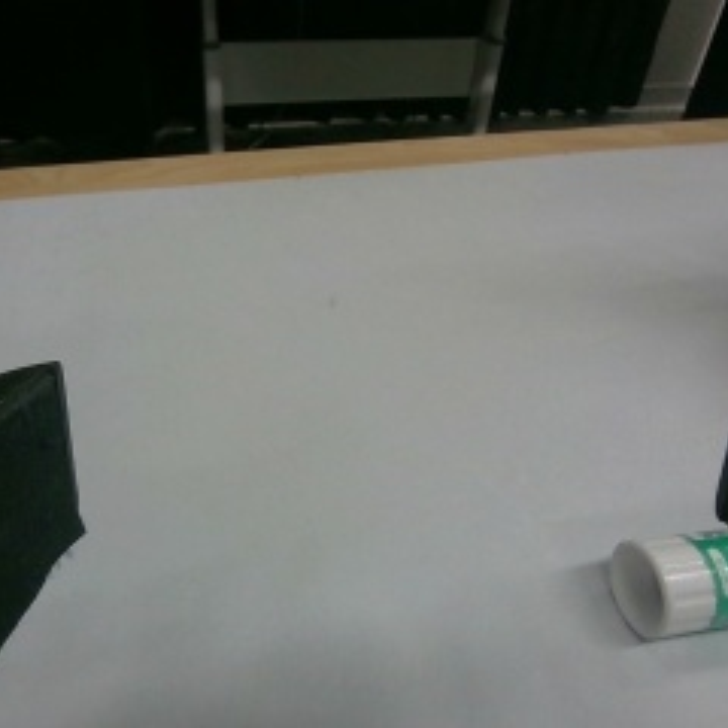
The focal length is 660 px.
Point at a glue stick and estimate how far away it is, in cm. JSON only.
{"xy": [690, 580], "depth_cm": 16.9}
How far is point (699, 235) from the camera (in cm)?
38.1
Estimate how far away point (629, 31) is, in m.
2.15
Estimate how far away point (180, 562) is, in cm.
19.3
